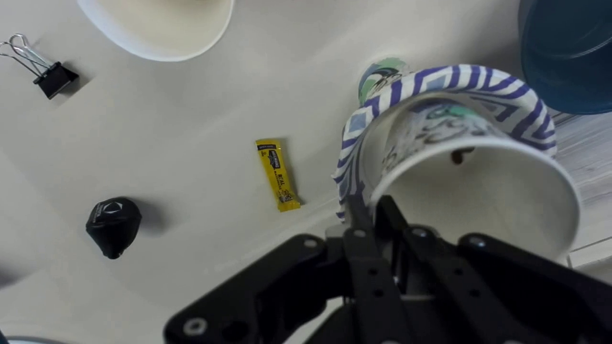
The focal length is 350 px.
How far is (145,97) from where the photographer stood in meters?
0.352

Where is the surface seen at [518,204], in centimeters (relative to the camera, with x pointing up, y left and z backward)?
(-1.5, -11.0, -18.5)

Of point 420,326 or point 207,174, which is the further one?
point 207,174

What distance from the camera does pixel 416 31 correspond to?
32.5cm

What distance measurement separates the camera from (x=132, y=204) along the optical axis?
1.398ft

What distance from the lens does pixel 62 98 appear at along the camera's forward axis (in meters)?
0.348

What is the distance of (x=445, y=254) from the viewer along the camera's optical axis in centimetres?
10.9

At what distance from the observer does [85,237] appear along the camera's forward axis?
18.66 inches

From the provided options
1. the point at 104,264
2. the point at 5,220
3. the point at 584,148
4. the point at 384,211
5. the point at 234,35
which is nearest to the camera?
the point at 384,211

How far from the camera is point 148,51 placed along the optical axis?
213mm

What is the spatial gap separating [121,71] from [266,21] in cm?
14.8

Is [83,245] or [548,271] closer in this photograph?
[548,271]

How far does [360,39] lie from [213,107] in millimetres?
160

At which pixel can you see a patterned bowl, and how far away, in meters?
(478, 76), 0.173 meters

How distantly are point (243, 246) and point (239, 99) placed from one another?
0.238 m

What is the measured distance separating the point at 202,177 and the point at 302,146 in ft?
0.416

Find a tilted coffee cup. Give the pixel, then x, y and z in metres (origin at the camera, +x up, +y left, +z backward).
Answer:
[487, 200], at (-0.015, -0.102, -0.200)

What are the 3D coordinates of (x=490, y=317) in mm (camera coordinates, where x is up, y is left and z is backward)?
(-31, -40, -78)

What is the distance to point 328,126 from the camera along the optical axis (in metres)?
0.386
